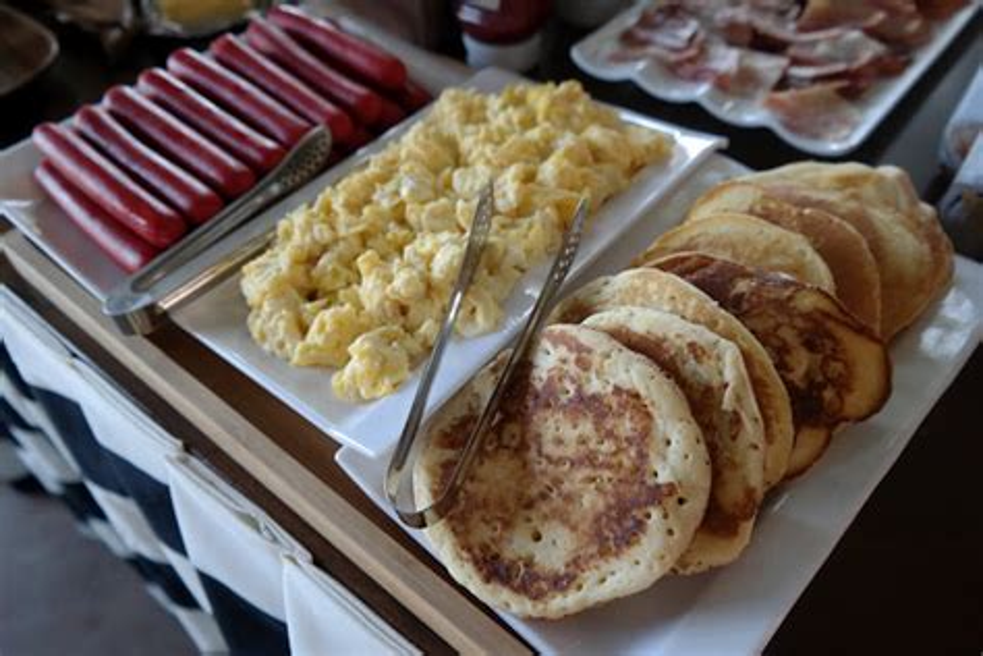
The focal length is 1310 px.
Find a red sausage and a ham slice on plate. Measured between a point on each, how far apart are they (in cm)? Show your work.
Red sausage: pixel (108, 185), depth ≈ 75.0 cm
Ham slice on plate: pixel (843, 61), depth ≈ 86.0 cm
Difference across the image ≈ 46.0 cm
Depth difference = 86.0 - 75.0 = 11.0 cm
Total distance = sqrt(difference across the image^2 + depth difference^2) = sqrt(46.0^2 + 11.0^2) = 47.3 cm
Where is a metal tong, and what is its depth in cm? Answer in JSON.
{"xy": [500, 387], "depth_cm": 60.5}
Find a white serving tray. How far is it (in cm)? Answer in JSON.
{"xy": [463, 351], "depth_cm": 64.9}
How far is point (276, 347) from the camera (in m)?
0.672
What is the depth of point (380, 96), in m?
0.830
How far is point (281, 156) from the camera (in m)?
0.776
